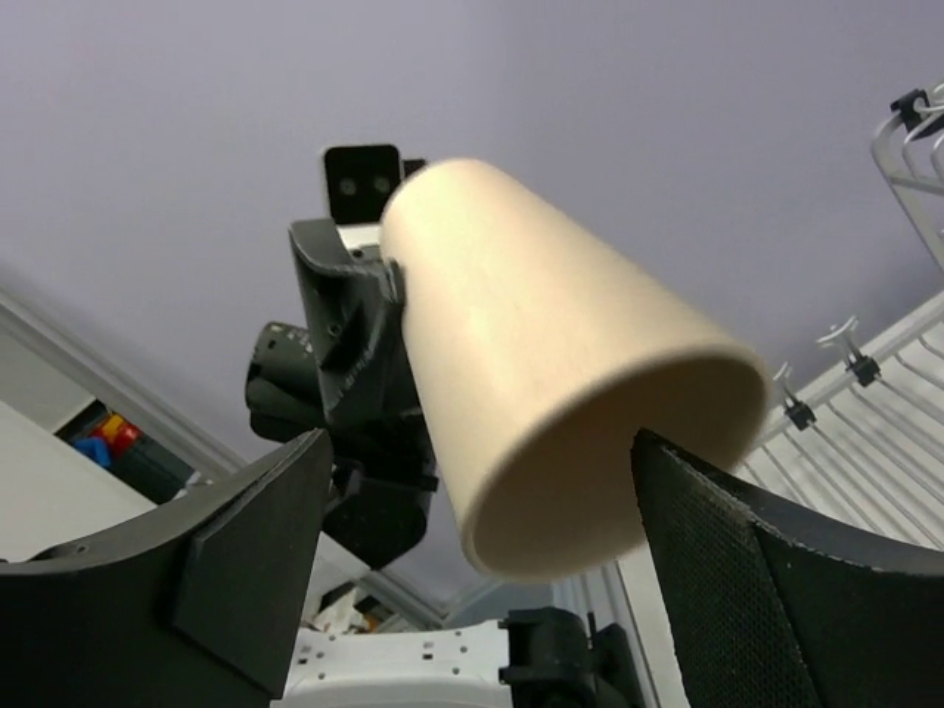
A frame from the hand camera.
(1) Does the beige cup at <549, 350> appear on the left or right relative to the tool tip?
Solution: Right.
